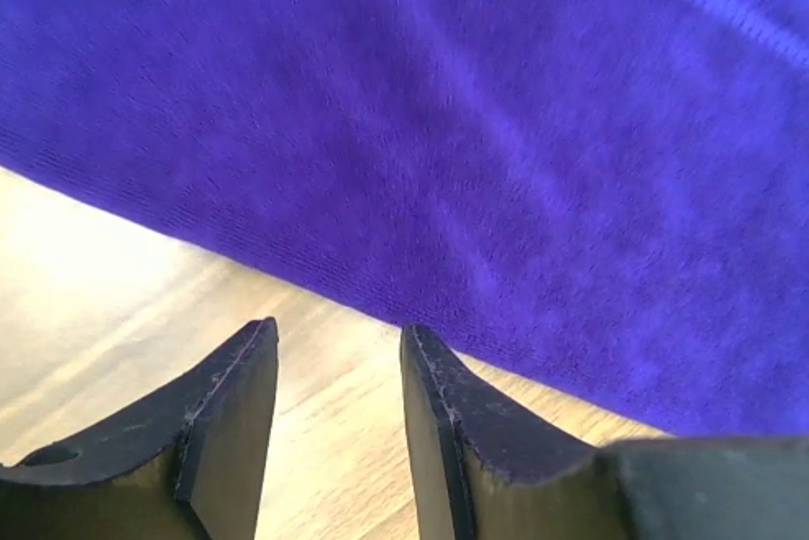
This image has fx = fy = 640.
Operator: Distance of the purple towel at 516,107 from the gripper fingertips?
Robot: 3.9 inches
